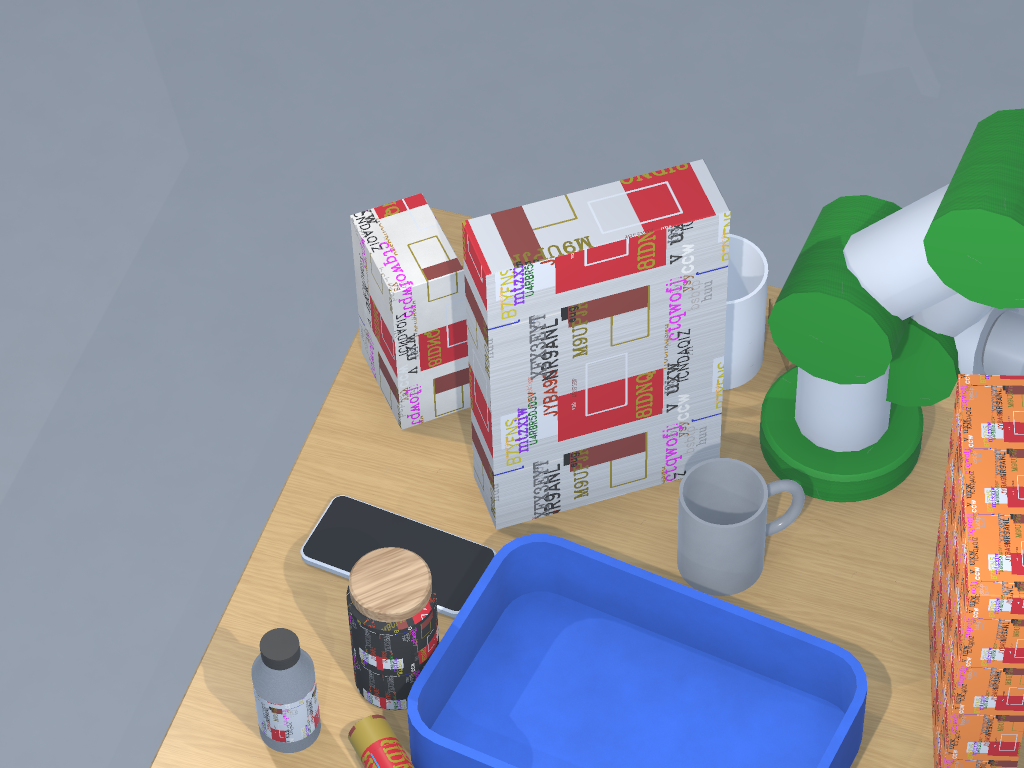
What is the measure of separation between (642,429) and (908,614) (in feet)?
0.849

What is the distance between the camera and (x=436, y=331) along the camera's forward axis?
2.693 meters

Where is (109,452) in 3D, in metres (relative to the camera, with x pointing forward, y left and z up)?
(3.590, 0.437, -0.074)

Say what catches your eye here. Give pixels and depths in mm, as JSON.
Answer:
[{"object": "mug", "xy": [727, 524], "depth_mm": 2689}, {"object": "jar", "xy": [391, 624], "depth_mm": 2499}]

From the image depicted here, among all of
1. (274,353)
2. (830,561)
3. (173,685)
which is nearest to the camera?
(830,561)

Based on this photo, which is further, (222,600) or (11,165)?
(11,165)

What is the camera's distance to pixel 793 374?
108.42 inches

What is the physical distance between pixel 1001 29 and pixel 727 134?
377 millimetres

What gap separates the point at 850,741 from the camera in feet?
8.231

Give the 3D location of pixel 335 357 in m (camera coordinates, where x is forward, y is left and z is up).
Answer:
(3.670, 0.196, 0.029)

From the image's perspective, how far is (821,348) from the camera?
2.585m

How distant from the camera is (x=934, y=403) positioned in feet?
8.706

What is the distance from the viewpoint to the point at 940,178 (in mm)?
3826

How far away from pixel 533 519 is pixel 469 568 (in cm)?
7.6

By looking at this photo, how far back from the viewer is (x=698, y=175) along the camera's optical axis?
8.267 feet

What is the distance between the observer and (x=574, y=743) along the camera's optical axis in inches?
100.82

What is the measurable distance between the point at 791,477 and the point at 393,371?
33.8 cm

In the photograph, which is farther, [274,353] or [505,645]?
[274,353]
